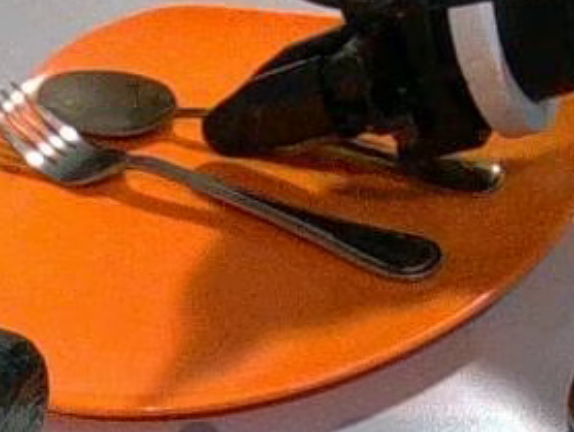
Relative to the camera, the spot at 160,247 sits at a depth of 28 centimetres.
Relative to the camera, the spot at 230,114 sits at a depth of 30 centimetres.
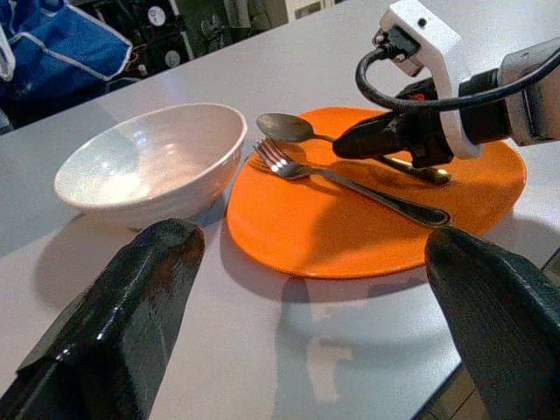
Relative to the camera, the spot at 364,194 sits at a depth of 28 centimetres.
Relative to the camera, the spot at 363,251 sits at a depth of 24 centimetres.
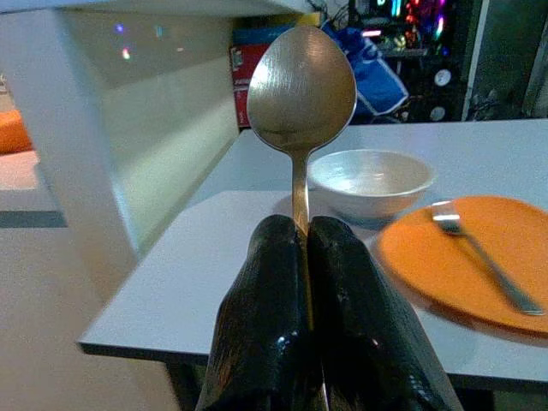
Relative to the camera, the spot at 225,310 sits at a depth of 7 centimetres.
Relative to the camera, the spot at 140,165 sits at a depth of 48 centimetres.
